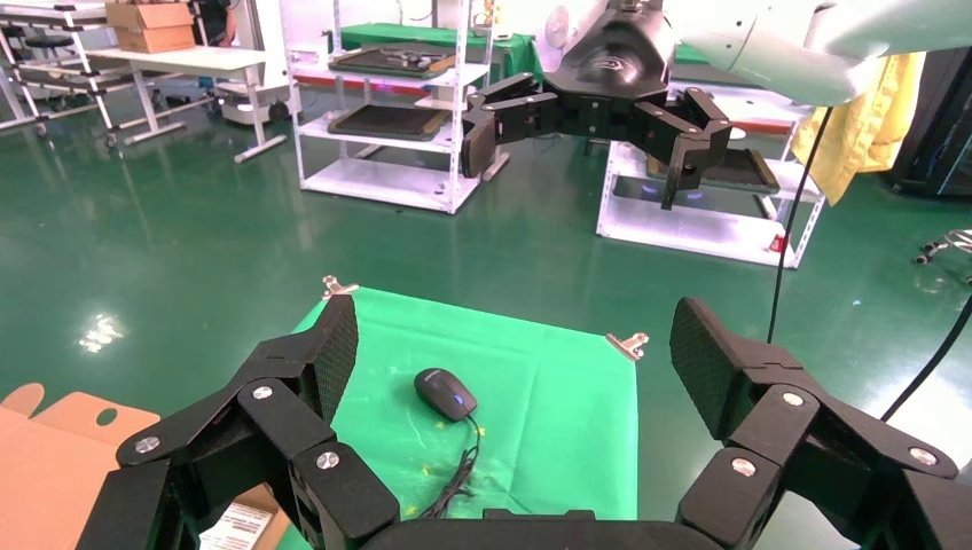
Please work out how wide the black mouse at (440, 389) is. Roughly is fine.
It measures about 5 cm.

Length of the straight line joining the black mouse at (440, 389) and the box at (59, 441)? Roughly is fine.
Estimated: 49 cm.

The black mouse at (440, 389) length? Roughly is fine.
It's 9 cm long.

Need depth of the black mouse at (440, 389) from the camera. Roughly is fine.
The camera is 70 cm from the black mouse at (440, 389).

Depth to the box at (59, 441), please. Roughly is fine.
Its depth is about 63 cm.

